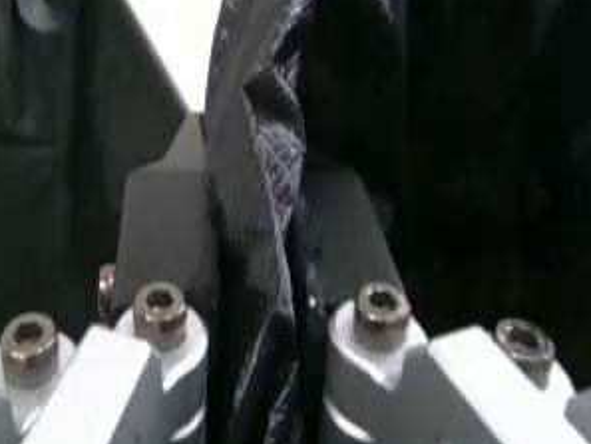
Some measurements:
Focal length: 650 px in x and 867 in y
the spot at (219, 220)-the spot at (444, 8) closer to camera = The spot at (219, 220).
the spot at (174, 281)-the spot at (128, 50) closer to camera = The spot at (174, 281).
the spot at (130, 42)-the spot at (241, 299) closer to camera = The spot at (241, 299).
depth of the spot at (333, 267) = 10.1 centimetres.
